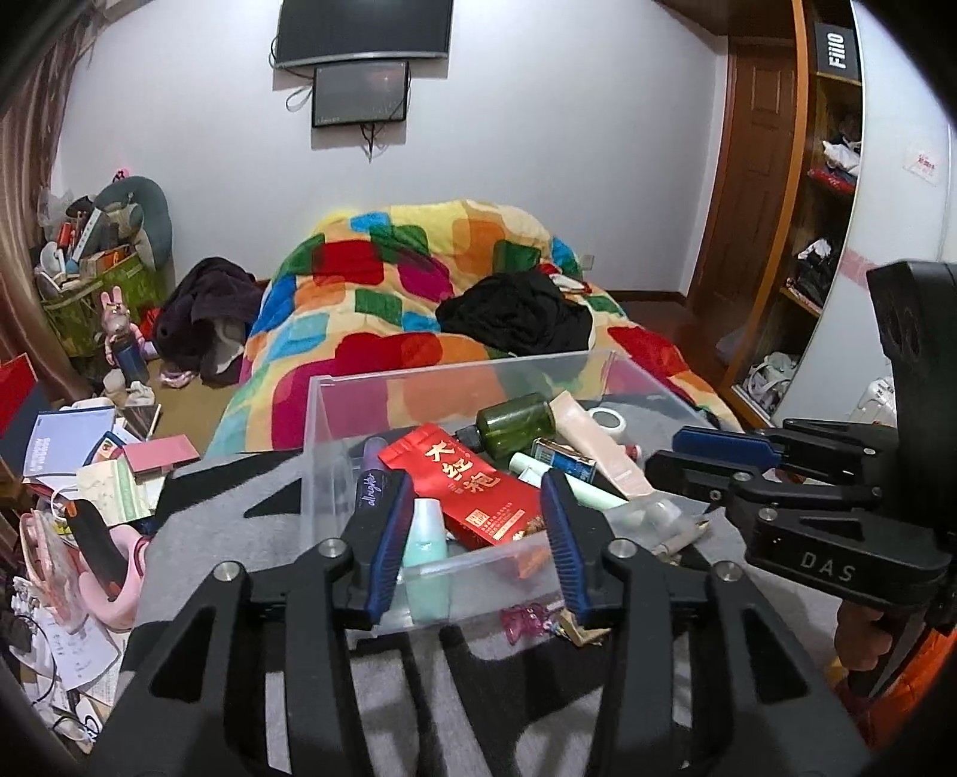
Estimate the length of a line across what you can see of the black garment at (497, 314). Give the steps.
Real size ~ 31.6 cm
Endpoints: (437, 320), (585, 307)
Size in pixels = sqrt((585 - 437)**2 + (320 - 307)**2) = 149 px
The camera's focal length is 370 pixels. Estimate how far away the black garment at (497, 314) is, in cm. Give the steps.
Distance from the camera = focal length * real size / size in pixels = 370 * 31.6 / 149 = 78.5 cm
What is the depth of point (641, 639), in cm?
4.9
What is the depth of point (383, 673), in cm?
14.2
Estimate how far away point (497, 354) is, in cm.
59.0
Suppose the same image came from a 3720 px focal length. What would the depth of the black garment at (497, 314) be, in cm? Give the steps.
Distance from the camera = focal length * real size / size in pixels = 3720 * 31.6 / 149 = 788.9 cm
